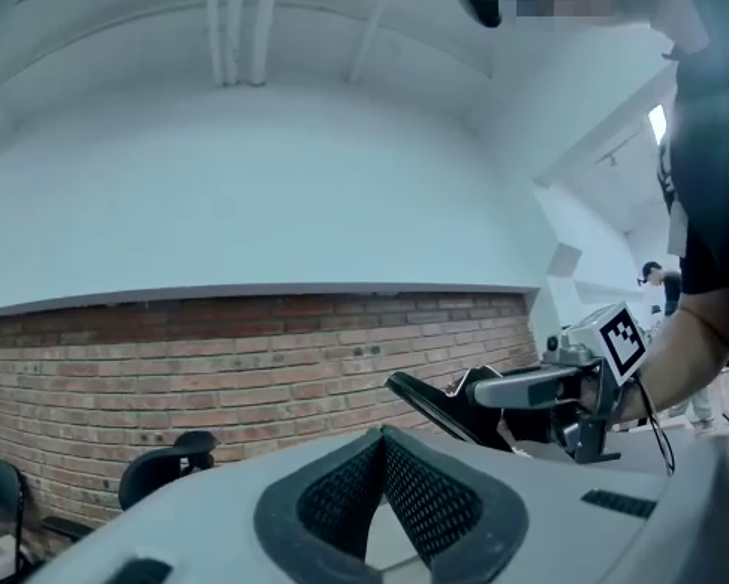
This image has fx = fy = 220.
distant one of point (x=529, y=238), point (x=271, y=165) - Point (x=529, y=238).
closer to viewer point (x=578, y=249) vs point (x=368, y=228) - Point (x=368, y=228).
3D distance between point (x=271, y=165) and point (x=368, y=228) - 485 millimeters.
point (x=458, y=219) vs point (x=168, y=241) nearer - Point (x=168, y=241).
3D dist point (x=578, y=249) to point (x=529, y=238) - 355 millimeters.
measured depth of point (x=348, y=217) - 859 millimeters.
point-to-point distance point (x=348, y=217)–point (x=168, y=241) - 638 millimeters.
